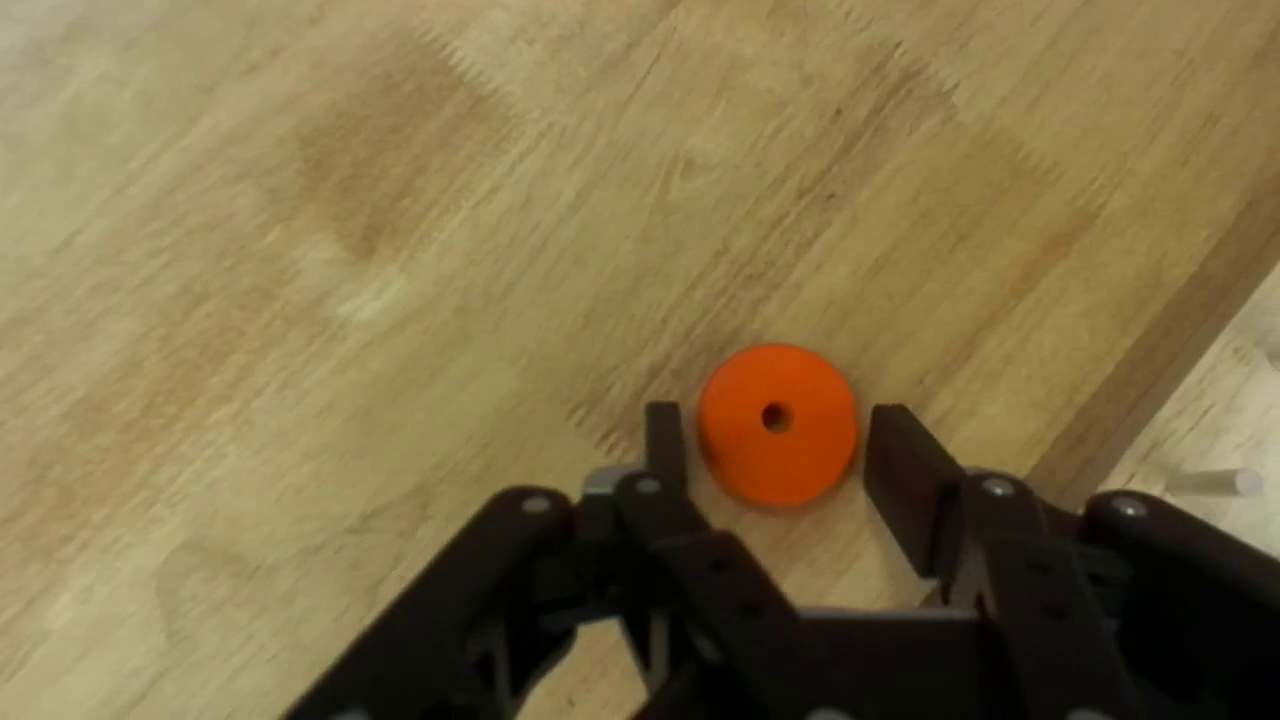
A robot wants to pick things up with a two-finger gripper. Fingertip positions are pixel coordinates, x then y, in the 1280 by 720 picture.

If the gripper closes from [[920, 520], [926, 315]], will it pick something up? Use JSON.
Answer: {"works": false, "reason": "misses"}

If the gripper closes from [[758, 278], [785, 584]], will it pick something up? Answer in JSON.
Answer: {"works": true}

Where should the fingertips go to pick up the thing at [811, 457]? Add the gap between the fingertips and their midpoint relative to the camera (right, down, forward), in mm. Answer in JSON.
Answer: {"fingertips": [[702, 324], [847, 530]], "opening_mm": 59, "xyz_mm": [31, 15, 175]}

